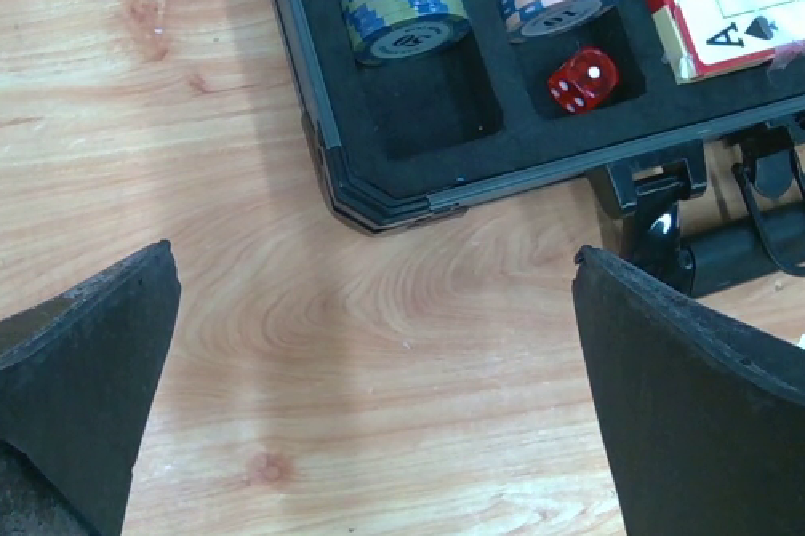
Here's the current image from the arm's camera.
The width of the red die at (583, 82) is 0.9 inches.
